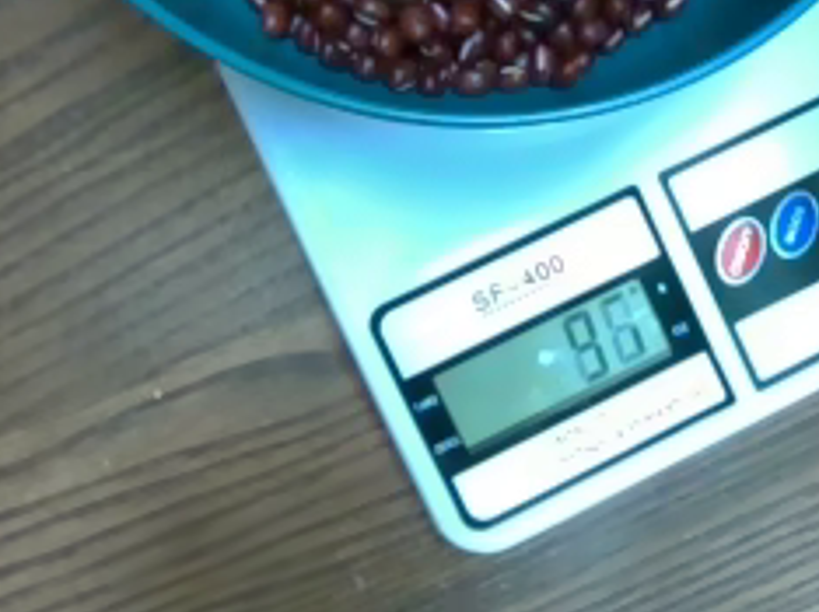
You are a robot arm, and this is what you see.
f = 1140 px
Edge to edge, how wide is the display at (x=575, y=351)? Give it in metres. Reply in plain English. The breadth of the display at (x=575, y=351) is about 0.019 metres.
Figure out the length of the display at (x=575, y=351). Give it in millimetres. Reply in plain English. The longest measurement of the display at (x=575, y=351) is around 52 millimetres.
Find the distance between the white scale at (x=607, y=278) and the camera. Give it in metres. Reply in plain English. From the lens, the white scale at (x=607, y=278) is about 0.260 metres away.
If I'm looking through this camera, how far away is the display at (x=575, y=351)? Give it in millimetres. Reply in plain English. The estimated depth of the display at (x=575, y=351) from the camera is 260 millimetres.
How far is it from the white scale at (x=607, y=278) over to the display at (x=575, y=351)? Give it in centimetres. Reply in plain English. The real-world distance between the white scale at (x=607, y=278) and the display at (x=575, y=351) is approximately 1.8 centimetres.
